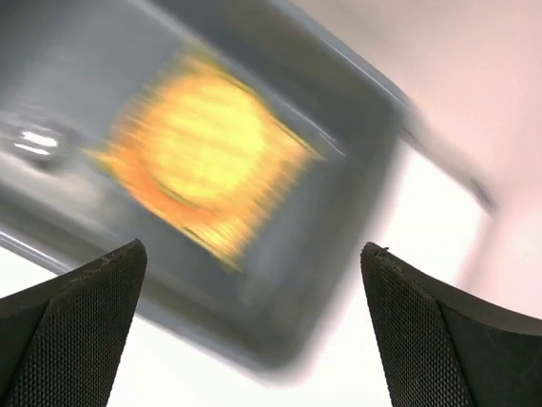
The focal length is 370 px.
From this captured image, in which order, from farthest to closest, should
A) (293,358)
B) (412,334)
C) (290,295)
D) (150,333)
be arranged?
(150,333), (290,295), (293,358), (412,334)

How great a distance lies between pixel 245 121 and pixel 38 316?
43.9cm

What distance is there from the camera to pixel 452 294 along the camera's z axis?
0.092 meters

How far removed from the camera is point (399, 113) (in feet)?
1.485

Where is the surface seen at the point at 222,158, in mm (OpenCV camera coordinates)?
(-63, -59, 489)

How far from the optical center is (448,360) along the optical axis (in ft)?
0.254

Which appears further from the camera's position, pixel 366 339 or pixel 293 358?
pixel 366 339

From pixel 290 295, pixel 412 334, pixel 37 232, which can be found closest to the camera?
pixel 412 334

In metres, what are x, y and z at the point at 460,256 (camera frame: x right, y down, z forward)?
(0.341, 0.095, 0.672)

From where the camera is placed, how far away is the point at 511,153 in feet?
1.950

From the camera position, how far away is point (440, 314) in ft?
0.266

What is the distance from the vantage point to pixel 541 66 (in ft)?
1.388

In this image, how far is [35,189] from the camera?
437mm

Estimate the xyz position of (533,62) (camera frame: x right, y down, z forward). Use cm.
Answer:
(30.0, -16.1, 42.3)

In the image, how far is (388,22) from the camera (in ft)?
1.541

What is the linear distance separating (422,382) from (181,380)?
47.0cm

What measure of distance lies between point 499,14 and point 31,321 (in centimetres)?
48.4

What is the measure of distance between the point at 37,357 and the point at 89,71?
0.473 meters

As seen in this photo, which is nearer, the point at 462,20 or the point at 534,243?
the point at 462,20

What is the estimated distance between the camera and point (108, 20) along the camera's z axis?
478 mm

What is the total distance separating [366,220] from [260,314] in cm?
17.2

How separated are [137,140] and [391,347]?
41.6cm

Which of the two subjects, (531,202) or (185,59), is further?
(531,202)
